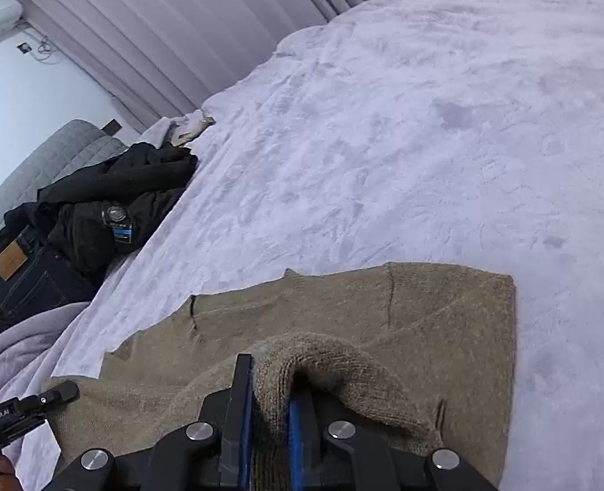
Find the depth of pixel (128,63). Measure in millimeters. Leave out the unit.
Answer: 1676
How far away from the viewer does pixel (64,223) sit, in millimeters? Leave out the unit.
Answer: 600
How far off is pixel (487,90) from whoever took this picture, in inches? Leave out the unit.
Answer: 11.2
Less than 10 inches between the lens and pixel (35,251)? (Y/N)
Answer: N
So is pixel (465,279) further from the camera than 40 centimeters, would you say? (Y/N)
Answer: N
